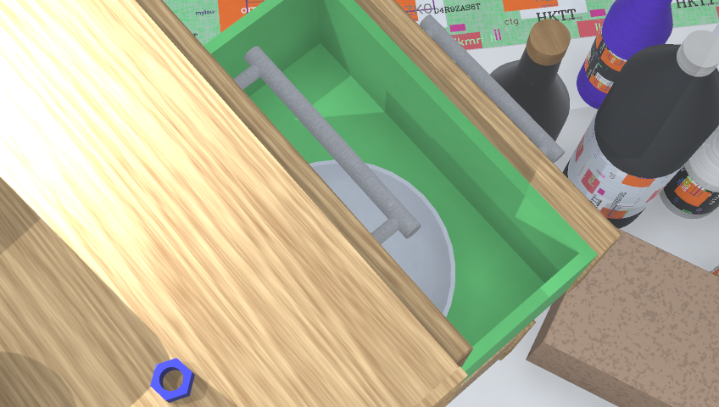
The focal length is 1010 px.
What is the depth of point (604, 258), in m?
0.90
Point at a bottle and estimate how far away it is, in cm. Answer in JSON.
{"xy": [648, 125], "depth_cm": 78.7}
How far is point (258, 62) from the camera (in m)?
0.56
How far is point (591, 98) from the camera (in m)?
1.04
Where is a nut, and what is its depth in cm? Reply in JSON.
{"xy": [163, 371], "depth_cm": 43.4}
